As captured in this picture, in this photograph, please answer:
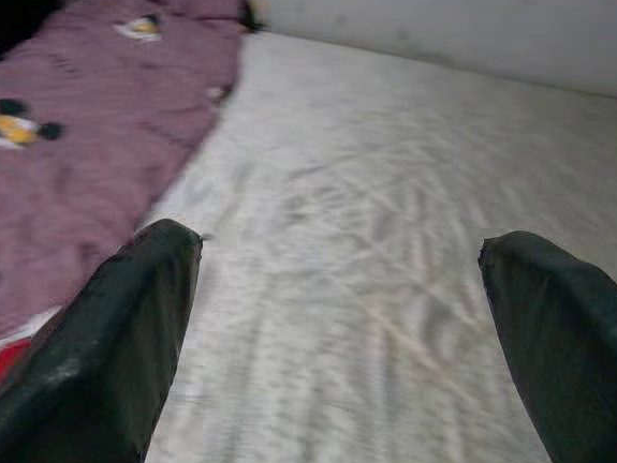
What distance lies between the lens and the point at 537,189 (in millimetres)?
812

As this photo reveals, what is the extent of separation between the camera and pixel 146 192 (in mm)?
604

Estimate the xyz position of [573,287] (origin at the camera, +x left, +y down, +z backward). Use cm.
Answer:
(-4.3, 0.9, -7.1)

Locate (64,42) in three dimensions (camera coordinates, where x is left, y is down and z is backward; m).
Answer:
(0.503, -0.391, -0.885)

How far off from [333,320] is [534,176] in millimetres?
580

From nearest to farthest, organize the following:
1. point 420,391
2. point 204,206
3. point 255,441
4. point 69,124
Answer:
point 255,441 → point 420,391 → point 204,206 → point 69,124

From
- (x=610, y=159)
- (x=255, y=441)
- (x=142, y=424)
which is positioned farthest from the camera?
(x=610, y=159)

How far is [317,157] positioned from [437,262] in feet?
0.950

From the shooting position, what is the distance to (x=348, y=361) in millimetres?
470

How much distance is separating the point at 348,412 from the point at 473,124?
773 millimetres

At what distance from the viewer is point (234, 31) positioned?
3.532 ft

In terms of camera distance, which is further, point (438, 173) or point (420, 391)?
point (438, 173)

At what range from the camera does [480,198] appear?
75.2 centimetres

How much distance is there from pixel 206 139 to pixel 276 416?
0.504 metres

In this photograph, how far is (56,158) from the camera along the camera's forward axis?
2.034 ft

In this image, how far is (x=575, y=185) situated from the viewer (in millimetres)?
850

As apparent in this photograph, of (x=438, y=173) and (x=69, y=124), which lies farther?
(x=438, y=173)

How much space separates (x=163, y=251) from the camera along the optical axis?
3.17 inches

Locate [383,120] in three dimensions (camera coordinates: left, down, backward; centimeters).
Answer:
(-16.1, -23.6, -92.0)

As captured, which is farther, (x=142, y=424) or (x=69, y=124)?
(x=69, y=124)

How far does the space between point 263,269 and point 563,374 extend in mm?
491

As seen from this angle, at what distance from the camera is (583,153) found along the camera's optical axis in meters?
0.964

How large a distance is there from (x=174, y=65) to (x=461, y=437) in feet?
2.726
